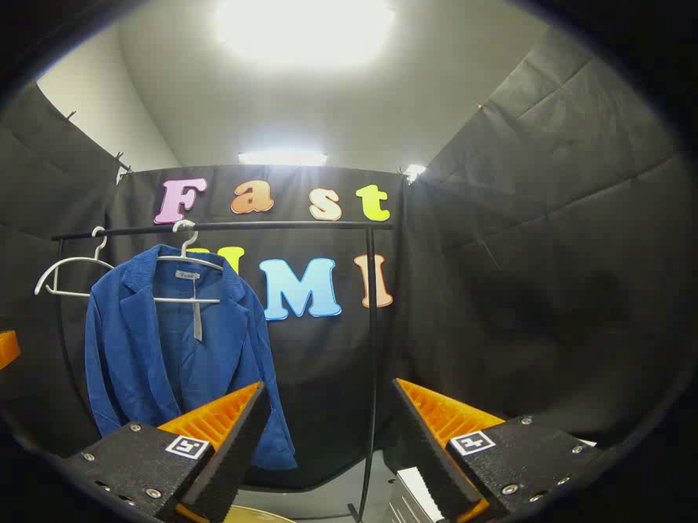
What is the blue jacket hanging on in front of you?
a white hanger
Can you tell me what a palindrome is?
A palindrome is a word or phrase that reads the same forwards and backwards.
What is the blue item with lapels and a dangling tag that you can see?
a blazer
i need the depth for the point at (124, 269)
The camera sees the point at (124, 269) at a depth of 0.335 m.
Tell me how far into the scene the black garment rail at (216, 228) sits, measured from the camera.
The estimated depth of the black garment rail at (216, 228) from the camera is 0.487 m.
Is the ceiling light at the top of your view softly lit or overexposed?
overexposed
